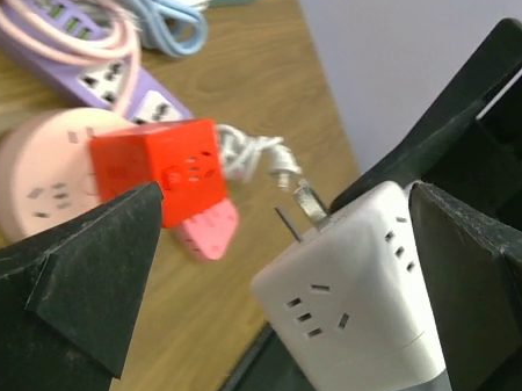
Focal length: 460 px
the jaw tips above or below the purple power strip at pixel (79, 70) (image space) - below
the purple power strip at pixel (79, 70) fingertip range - 0.23 m
